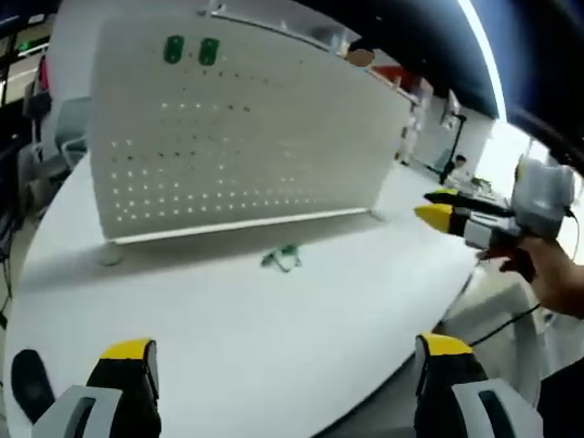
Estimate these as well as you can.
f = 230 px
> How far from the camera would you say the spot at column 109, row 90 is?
20 centimetres from the camera.
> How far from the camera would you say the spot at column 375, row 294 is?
37 centimetres from the camera.
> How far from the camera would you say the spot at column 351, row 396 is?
21 centimetres from the camera.
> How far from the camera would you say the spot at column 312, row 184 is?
51 centimetres from the camera.
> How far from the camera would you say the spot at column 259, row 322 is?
28 centimetres from the camera.
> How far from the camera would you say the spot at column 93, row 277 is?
25 centimetres from the camera.
